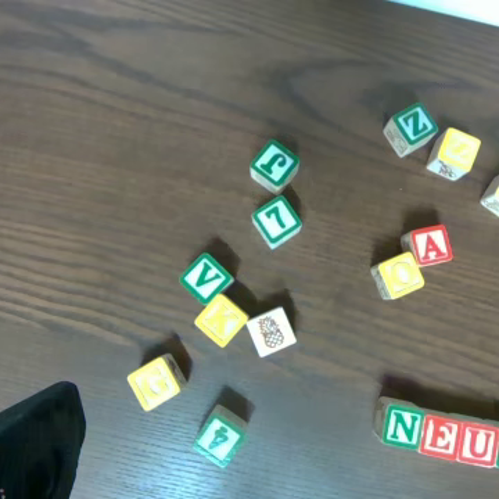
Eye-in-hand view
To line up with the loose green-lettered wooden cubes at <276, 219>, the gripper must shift left.
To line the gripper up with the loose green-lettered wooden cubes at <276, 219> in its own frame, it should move 1.6 centimeters left and 6.3 centimeters down.
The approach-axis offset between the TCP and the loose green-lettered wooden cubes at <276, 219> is 25.9 centimeters.
